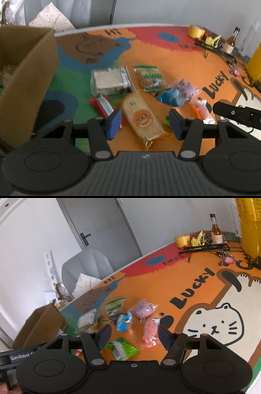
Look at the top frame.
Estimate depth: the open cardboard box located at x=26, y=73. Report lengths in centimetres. 13.4 centimetres
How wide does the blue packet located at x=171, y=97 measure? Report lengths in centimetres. 3.4 centimetres
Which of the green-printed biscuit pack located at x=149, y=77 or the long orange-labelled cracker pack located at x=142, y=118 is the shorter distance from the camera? the long orange-labelled cracker pack
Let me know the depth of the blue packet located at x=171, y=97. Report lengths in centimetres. 26.3 centimetres
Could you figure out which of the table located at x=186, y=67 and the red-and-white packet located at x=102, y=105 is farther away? the table
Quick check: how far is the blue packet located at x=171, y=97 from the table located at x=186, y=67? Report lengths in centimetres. 17.1 centimetres
